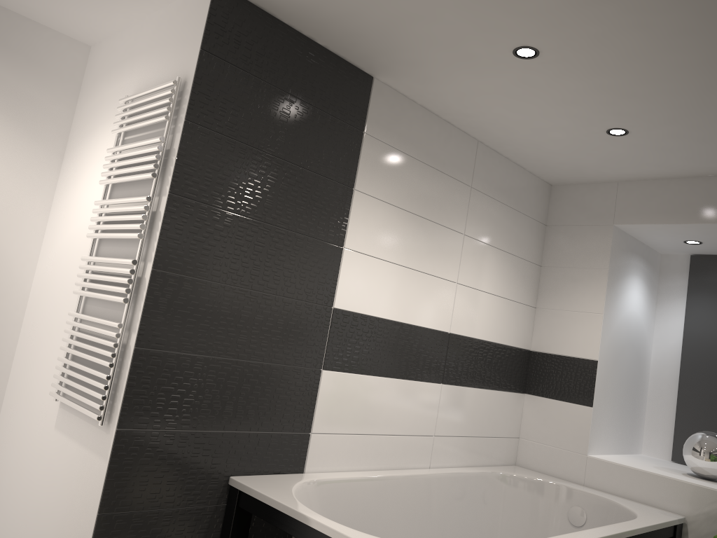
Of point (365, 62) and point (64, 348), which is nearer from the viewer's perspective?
point (64, 348)

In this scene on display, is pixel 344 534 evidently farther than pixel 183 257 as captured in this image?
No

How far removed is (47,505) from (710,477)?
3321mm

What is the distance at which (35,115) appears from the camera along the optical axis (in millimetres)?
3027

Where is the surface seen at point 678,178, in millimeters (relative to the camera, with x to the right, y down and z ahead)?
(1874, -408, 3638)

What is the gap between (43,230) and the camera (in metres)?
3.06

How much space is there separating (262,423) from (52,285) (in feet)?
3.88

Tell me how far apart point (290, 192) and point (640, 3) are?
4.81 feet

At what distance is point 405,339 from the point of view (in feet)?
10.4

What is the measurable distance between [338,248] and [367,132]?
1.90ft

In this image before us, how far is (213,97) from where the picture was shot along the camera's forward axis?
2.36 m

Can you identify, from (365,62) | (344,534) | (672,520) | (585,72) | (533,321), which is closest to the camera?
(344,534)

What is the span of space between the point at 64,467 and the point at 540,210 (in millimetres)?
3102

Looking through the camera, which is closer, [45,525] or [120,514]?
[120,514]

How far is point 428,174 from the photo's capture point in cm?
328

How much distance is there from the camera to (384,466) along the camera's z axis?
10.1ft

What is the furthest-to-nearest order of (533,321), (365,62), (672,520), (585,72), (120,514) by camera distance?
(533,321)
(672,520)
(365,62)
(585,72)
(120,514)

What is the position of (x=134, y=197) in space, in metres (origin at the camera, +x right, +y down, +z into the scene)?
(-0.84, -0.19, 2.32)

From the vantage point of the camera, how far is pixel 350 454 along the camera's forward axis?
2908 millimetres

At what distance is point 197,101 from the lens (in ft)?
7.59

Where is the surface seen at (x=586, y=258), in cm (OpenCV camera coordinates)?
(144, 6, 392)

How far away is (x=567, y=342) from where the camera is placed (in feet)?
12.8

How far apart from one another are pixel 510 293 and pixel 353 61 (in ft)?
5.92
